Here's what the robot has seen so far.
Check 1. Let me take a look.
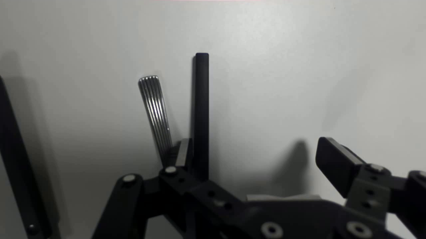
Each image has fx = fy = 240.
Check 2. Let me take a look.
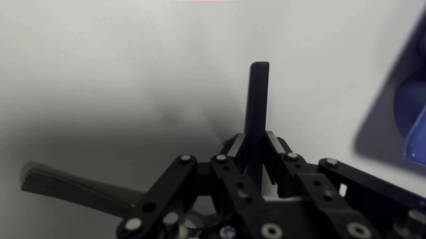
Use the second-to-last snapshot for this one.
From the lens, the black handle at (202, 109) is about 16.6 cm away.
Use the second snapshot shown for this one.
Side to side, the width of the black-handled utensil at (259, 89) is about 1.4 cm.
